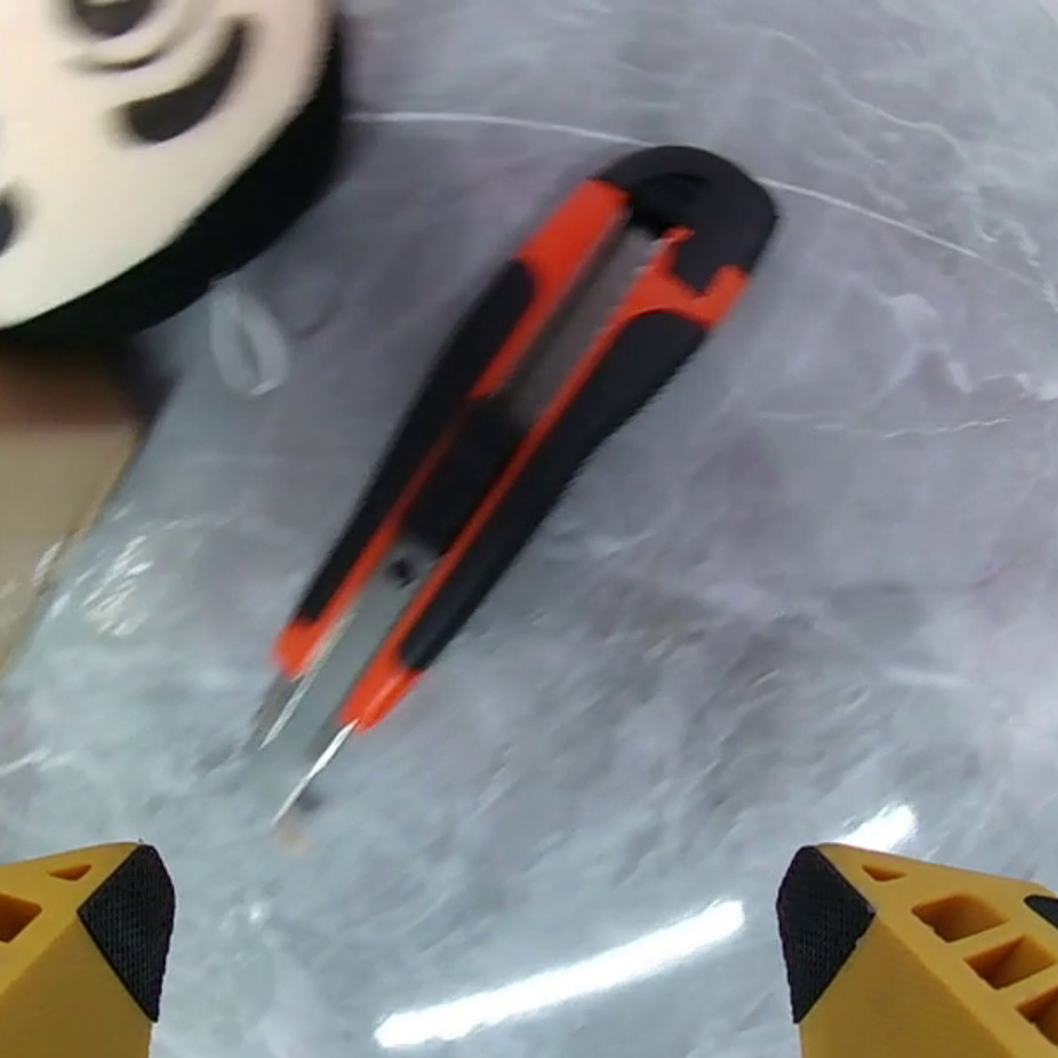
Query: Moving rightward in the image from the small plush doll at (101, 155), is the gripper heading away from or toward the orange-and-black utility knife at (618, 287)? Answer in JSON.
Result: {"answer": "toward"}
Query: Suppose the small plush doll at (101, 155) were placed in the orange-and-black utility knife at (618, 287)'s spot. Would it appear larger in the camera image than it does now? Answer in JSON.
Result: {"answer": "no"}
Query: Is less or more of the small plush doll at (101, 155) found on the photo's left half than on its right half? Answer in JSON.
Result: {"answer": "more"}
